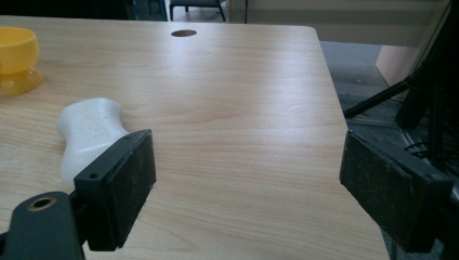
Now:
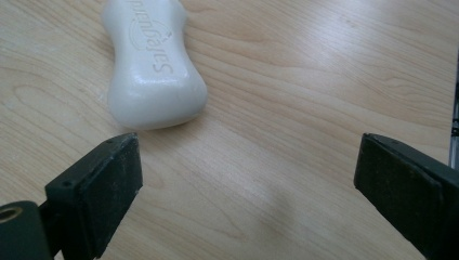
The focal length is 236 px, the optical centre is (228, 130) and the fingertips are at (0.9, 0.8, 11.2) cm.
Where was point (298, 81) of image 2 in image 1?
[219, 127]
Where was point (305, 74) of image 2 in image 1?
[224, 121]
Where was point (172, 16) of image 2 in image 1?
[109, 108]
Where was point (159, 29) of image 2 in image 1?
[98, 116]
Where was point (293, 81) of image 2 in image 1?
[216, 128]
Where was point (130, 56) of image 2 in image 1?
[76, 136]
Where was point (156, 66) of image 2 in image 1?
[96, 135]
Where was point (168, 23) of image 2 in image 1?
[105, 111]
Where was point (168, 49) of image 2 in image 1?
[105, 125]
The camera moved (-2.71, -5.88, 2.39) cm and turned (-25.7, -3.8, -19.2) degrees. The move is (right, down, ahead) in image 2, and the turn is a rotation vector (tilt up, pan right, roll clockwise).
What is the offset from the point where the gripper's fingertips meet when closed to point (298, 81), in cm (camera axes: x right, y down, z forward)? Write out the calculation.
In image 1: (219, 127)
Lens distortion: small
Corrected for the turn = (219, 127) rotated by (25.7, 3.8, 19.2) degrees = (255, 14)
Disparity in y = 14 − 81 = -67 px
Pixels from centre = 14 − 130 = -116 px
Depth = (focal length × move down − pixels from centre × move ahead) / disparity = (236 × (-5.88) − (-116) × 2.39) / (-67) = (-1387.68 − (-277.24)) / (-67) = -1110.44 / (-67) = 16.6 cm
Right of the camera = (x − centre x) × depth / focal length = (298 − 228) × 16.6 / 236 = 4.9 cm
Down from the camera = (y − centre y) × depth / focal length = (81 − 130) × 16.6 / 236 = -3.4 cm
Offset = (right, down, depth) − fingertips = (4.9, -3.4, 16.6) − (0.9, 0.8, 11.2) = (4.0, -4.2, 5.4) cm
Would closing now pinch that exact spot? no
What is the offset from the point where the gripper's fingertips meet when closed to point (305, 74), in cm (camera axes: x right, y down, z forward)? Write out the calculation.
In image 1: (224, 121)
Lens distortion: small
Corrected for the turn = (224, 121) rotated by (25.7, 3.8, 19.2) degrees = (263, 9)
Disparity in y = 9 − 74 = -65 px
Pixels from centre = 9 − 130 = -121 px
Depth = (focal length × move down − pixels from centre × move ahead) / disparity = (236 × (-5.88) − (-121) × 2.39) / (-65) = (-1387.68 − (-289.19)) / (-65) = -1098.49 / (-65) = 16.9 cm
Right of the camera = (x − centre x) × depth / focal length = (305 − 228) × 16.9 / 236 = 5.5 cm
Down from the camera = (y − centre y) × depth / focal length = (74 − 130) × 16.9 / 236 = -4.0 cm
Offset = (right, down, depth) − fingertips = (5.5, -4.0, 16.9) − (0.9, 0.8, 11.2) = (4.6, -4.8, 5.7) cm
Would closing now pinch that exact spot? no
